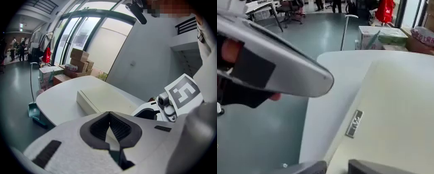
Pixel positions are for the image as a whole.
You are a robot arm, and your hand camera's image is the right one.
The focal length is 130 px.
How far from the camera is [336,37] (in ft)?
7.77

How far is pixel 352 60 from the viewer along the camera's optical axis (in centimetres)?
34.9

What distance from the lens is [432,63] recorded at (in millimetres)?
336

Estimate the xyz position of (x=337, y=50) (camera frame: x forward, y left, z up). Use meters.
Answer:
(1.984, -0.183, 0.592)

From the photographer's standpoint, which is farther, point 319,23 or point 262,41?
point 319,23

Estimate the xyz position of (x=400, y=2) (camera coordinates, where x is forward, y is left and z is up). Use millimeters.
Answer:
(2056, -1479, 1773)

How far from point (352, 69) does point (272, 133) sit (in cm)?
103.1

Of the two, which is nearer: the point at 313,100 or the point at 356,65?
the point at 313,100

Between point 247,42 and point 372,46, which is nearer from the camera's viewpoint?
point 247,42

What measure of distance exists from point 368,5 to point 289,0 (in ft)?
6.12

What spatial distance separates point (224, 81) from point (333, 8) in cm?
484.2

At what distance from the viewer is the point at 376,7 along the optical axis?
236.4 cm

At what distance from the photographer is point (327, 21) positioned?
3.21 metres

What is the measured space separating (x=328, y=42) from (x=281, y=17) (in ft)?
8.53

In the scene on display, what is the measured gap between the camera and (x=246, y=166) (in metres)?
0.85

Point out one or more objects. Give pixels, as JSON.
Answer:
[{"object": "small grey label", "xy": [355, 123]}]

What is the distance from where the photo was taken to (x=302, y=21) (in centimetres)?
337.4

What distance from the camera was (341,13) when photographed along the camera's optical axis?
3907 millimetres
